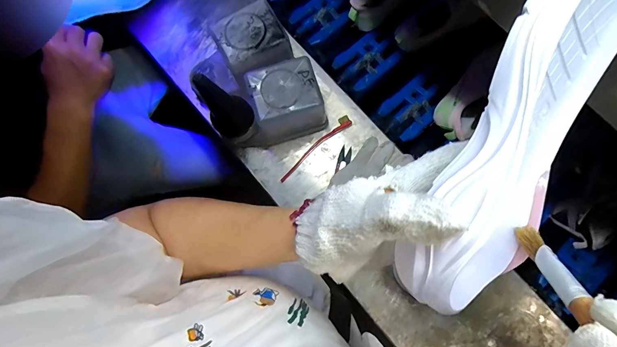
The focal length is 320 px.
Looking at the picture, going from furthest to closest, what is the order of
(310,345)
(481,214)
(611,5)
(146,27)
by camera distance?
(146,27)
(310,345)
(611,5)
(481,214)

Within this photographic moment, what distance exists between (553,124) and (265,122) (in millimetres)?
389

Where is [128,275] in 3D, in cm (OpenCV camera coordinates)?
(-11.4, 6.6, 21.8)

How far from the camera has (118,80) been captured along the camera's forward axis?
0.903 m

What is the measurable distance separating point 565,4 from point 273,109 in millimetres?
400

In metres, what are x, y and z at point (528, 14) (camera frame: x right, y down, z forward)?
(0.117, -0.084, 0.160)

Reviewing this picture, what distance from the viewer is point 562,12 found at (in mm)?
152

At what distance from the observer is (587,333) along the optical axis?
117mm

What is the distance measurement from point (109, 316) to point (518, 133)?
0.830 ft

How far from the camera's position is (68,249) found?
0.591 feet

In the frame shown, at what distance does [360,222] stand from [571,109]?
167 mm

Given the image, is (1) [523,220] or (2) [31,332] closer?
(2) [31,332]

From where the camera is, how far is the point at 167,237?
309mm

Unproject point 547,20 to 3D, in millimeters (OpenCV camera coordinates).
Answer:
(123, -78, 154)

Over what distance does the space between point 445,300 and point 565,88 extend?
0.545 feet

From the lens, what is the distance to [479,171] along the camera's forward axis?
169 millimetres

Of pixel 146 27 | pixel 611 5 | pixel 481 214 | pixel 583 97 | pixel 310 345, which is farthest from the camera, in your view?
pixel 146 27

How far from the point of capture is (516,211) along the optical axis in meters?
0.207

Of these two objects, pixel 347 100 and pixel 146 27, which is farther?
pixel 146 27

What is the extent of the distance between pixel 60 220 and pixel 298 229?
140mm

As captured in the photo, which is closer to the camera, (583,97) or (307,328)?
(583,97)

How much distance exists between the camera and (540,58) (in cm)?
15.6

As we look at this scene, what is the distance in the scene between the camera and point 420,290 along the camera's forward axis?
18.3 cm
